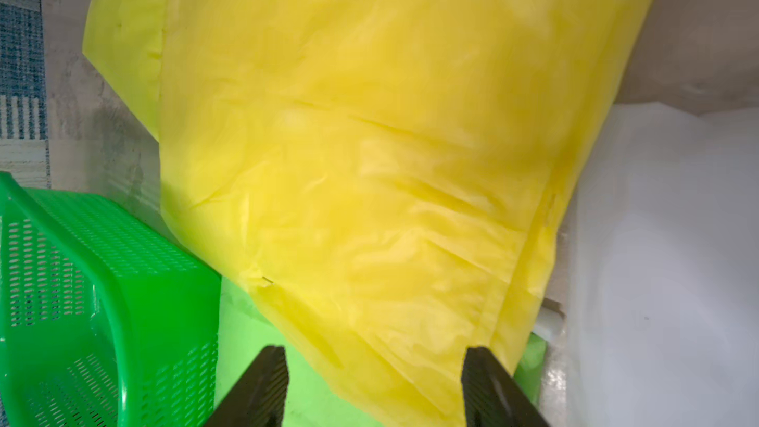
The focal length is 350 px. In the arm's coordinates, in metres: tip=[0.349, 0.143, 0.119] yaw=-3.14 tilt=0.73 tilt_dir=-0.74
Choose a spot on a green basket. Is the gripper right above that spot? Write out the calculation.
Green basket: pixel (104, 301)
Spot straight below the gripper: (454, 305)
Gap right in the picture ≈ -0.213 m
Gap up in the picture ≈ -0.028 m
Picture right, in the arm's axes = (cos(yaw), sin(yaw)) = (cos(-3.14), sin(-3.14)) = (-1.000, -0.002)
Picture up, in the arm's axes = (-sin(yaw), cos(yaw)) = (0.002, -1.000)
Move = gap right × picture right + gap up × picture up = -0.213 × (-1.000, -0.002) + (-0.028) × (0.002, -1.000) = (0.213, 0.028) m
Target = tip + move = (0.349, 0.143) + (0.213, 0.028) = (0.562, 0.171) m
Length of the move = √(0.213² + 0.028²) = 0.215 m
Lined up (within 0.02 m)? 0.215 ≥ 0.02, so no
